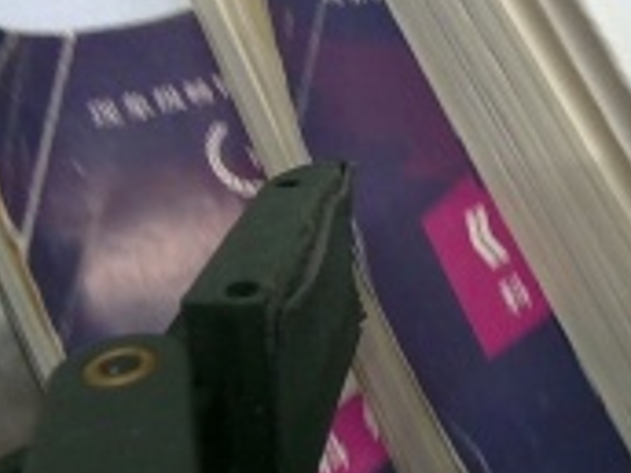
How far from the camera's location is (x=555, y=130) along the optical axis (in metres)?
0.119

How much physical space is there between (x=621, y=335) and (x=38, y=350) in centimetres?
8.3

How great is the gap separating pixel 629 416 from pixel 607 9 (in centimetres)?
6.4

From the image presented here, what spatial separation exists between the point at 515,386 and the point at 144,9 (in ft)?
0.322

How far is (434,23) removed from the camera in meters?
0.133

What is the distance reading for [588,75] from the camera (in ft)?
0.384

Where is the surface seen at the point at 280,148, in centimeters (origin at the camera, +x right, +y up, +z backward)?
(-0.5, 1.4, -12.9)

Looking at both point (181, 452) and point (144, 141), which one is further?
point (144, 141)

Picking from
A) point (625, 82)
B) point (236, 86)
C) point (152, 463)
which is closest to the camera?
point (152, 463)

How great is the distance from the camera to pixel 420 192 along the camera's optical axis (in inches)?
5.09

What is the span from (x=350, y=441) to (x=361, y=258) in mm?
27

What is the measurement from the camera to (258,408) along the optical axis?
7.3 centimetres

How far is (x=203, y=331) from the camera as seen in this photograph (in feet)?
0.235

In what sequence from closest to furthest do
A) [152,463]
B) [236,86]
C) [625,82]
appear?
1. [152,463]
2. [625,82]
3. [236,86]

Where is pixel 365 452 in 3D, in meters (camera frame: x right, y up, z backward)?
(0.008, -0.032, -0.121)

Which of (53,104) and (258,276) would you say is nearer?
(258,276)

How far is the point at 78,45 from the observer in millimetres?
130

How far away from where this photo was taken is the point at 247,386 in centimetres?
7.2

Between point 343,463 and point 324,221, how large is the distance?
1.90 inches

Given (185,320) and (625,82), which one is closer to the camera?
(185,320)

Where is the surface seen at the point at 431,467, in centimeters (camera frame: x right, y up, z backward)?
(1.7, -3.3, -11.7)

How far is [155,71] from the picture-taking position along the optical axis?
13.4 centimetres
